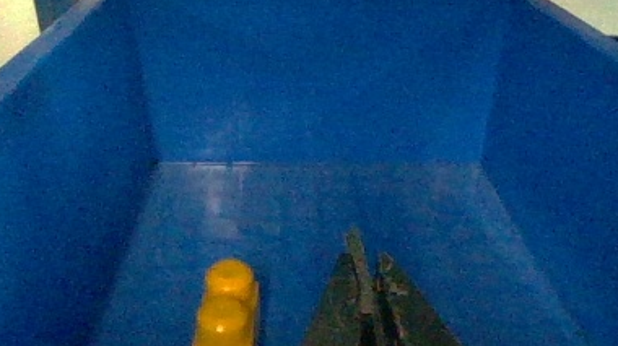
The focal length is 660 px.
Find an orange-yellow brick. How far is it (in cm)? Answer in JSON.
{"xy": [226, 335], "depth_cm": 33.3}
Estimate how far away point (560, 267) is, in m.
0.442
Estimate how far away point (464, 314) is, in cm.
42.9
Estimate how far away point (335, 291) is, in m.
0.088
